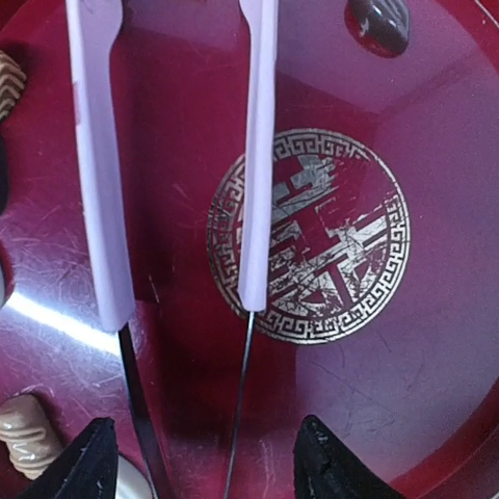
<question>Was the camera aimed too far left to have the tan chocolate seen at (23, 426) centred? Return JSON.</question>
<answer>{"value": "no"}</answer>
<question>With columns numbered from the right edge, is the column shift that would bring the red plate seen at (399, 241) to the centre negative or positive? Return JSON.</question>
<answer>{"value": "positive"}</answer>
